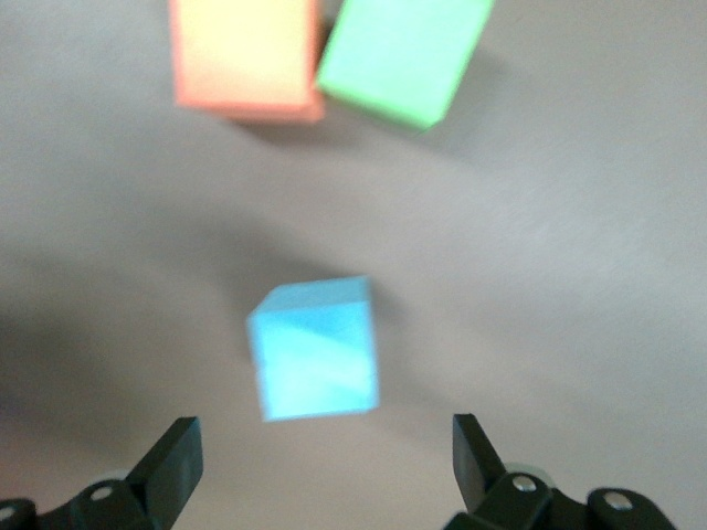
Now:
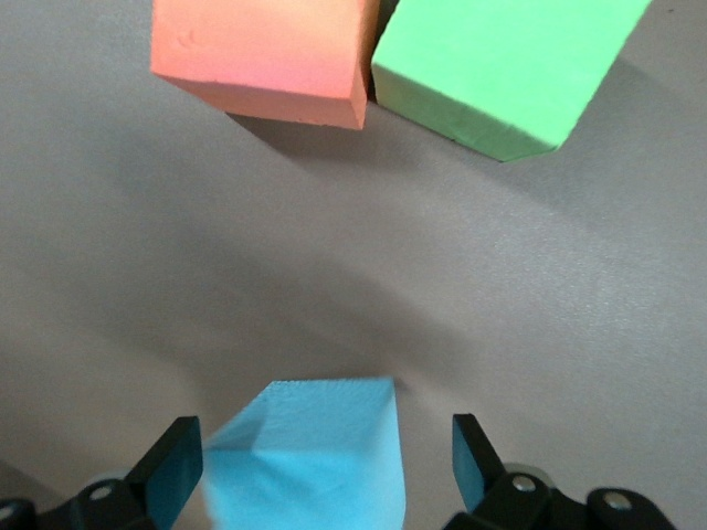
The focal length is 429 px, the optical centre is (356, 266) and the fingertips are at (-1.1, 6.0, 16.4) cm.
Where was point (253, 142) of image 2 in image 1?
[244, 137]
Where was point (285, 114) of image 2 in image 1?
[266, 116]
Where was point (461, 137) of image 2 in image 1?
[385, 120]
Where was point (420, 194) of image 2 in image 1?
[364, 164]
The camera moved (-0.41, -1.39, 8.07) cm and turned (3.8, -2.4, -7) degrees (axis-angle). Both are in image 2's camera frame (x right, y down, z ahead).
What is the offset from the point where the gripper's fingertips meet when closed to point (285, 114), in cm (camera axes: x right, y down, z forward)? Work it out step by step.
In image 1: (266, 116)
Lens distortion: small
Without the rotation = (266, 116) rotated by (-3.8, 2.4, 7) degrees = (303, 140)
Shift in y = 140 − 114 = 26 px
Pixels from centre = 140 − 266 = -126 px
Depth = (focal length × move down − pixels from centre × move ahead) ÷ shift = (429 × (-1.39) − (-126) × 8.07) ÷ 26 = (-596.31 − (-1016.82)) ÷ 26 = 420.51 ÷ 26 = 16.2 cm
Right of the camera = (x − centre x) × depth ÷ focal length = (285 − 356) × 16.2 ÷ 429 = -2.7 cm
Down from the camera = (y − centre y) × depth ÷ focal length = (114 − 266) × 16.2 ÷ 429 = -5.7 cm
From the fingertips = (right, down, depth) − fingertips = (-2.7, -5.7, 16.2) − (-1.1, 6.0, 16.4) = (-1.6, -11.7, -0.2) cm
Is that point where the fingertips would close? no
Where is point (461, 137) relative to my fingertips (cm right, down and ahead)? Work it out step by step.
In image 1: (385, 120)
Lens distortion: small
Without the rotation = (385, 120) rotated by (-3.8, 2.4, 7) degrees = (418, 156)
Shift in x = 418 − 461 = -43 px
Pixels from centre = 418 − 356 = 62 px
Depth = (focal length × move right − pixels from centre × move ahead) ÷ shift = (429 × (-0.41) − 62 × 8.07) ÷ (-43) = (-175.89 − 500.34) ÷ (-43) = -676.23 ÷ (-43) = 15.7 cm
Right of the camera = (x − centre x) × depth ÷ focal length = (461 − 356) × 15.7 ÷ 429 = 3.8 cm
Down from the camera = (y − centre y) × depth ÷ focal length = (137 − 266) × 15.7 ÷ 429 = -4.7 cm
From the fingertips = (right, down, depth) − fingertips = (3.8, -4.7, 15.7) − (-1.1, 6.0, 16.4) = (4.9, -10.7, -0.7) cm
Is that point where the fingertips would close? no
